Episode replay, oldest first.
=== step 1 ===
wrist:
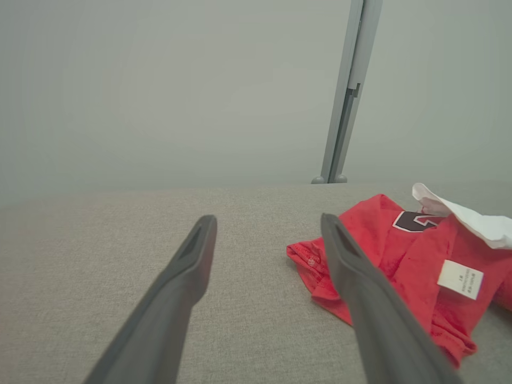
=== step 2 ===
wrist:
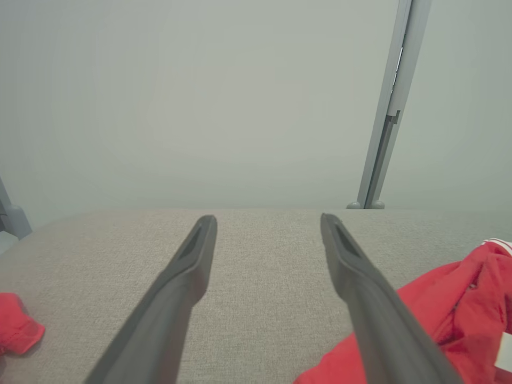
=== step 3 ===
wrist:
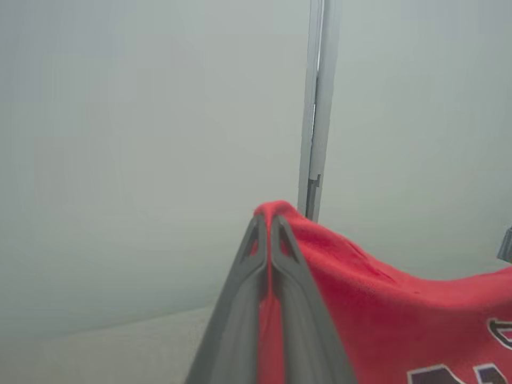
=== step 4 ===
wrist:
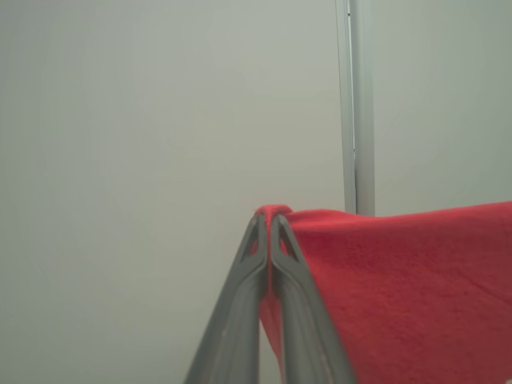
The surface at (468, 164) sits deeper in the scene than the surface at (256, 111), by fourteen centimetres.
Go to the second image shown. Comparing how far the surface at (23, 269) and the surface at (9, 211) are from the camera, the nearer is the surface at (23, 269).
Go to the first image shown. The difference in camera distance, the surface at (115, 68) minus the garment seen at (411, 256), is thirty-three centimetres.
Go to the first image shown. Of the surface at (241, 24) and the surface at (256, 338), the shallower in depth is the surface at (256, 338).
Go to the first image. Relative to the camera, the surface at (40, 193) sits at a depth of sixty-seven centimetres.
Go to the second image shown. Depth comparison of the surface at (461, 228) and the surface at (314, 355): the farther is the surface at (461, 228).
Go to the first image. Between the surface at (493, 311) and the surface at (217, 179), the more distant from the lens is the surface at (217, 179).
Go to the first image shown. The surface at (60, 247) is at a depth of thirty-one centimetres.
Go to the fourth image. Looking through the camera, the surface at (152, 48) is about forty-three centimetres away.
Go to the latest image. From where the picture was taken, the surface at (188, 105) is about forty-six centimetres away.
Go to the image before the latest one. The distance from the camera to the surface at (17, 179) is forty-nine centimetres.
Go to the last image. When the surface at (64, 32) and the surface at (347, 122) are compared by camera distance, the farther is the surface at (347, 122).
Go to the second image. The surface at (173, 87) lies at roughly sixty-two centimetres from the camera.
